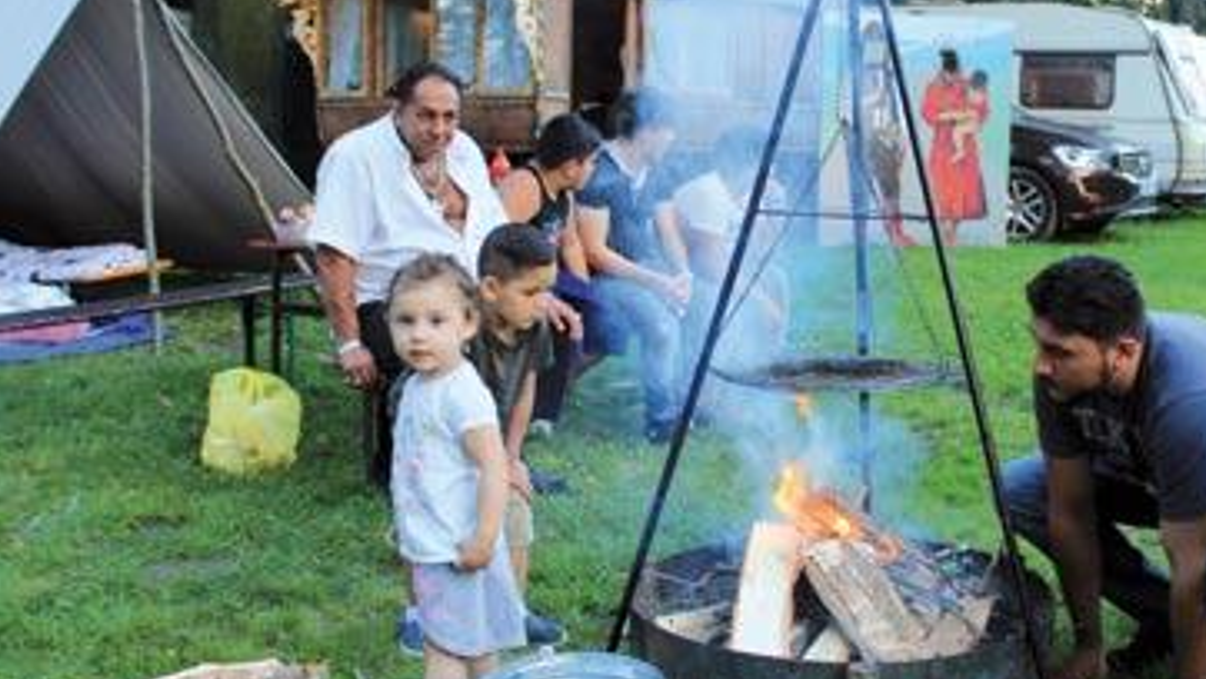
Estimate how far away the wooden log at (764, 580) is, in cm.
349.2
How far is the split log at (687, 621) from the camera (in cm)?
356.6
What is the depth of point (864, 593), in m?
3.472
